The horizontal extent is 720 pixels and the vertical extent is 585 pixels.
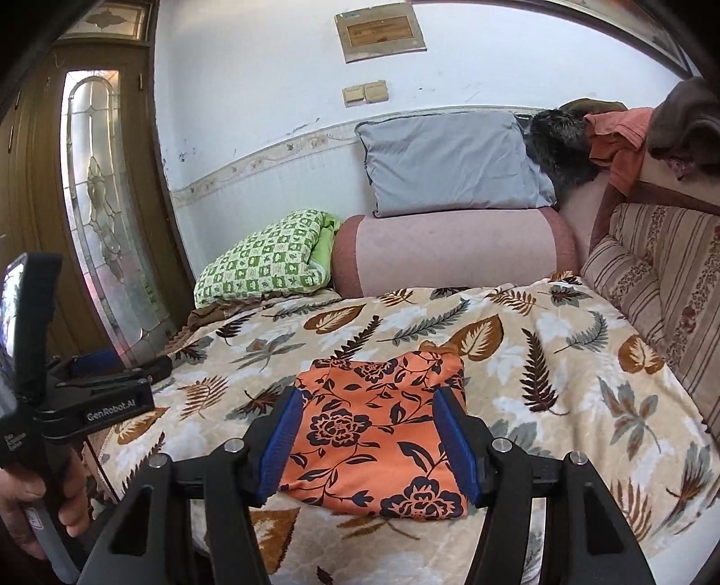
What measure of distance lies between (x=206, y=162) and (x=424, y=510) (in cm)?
151.9

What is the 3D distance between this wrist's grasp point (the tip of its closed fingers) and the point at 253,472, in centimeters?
7.0

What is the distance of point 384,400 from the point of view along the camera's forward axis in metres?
0.372

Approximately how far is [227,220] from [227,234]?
7.0 cm

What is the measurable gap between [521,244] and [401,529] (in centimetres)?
79.1

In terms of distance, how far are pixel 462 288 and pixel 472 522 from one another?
0.633 m

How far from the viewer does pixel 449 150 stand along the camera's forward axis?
77.4 centimetres

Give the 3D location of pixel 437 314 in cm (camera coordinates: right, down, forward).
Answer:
(17.5, -0.5, 65.0)

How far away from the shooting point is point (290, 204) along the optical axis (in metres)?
1.092

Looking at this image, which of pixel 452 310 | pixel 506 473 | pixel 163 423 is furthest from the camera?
pixel 452 310

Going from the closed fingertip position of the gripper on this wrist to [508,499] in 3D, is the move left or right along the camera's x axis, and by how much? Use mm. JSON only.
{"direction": "right", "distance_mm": 37}

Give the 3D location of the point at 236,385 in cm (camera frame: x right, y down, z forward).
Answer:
(-26.5, 14.3, 51.4)

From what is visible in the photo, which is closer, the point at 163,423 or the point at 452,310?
the point at 163,423

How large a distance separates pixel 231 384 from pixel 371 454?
37.3 cm

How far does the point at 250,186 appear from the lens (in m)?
1.080

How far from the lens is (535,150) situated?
2.344 feet

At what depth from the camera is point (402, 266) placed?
80.9 cm

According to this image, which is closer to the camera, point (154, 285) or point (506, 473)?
point (506, 473)

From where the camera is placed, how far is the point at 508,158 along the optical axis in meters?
0.731

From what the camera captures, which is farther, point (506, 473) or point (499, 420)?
point (499, 420)

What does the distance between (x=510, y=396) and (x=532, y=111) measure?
1.079 meters

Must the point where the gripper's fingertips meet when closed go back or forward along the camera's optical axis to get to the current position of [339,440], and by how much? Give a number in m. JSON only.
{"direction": "forward", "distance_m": 0.188}

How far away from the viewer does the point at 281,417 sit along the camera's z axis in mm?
97

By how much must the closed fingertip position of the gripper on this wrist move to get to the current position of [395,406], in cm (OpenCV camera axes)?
(4.0, 8.4, 22.5)

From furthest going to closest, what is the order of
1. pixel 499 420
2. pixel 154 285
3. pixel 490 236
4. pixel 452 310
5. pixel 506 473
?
pixel 154 285, pixel 490 236, pixel 452 310, pixel 499 420, pixel 506 473

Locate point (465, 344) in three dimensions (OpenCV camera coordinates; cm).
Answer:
(20.5, 5.6, 53.1)

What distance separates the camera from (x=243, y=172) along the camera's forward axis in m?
1.054
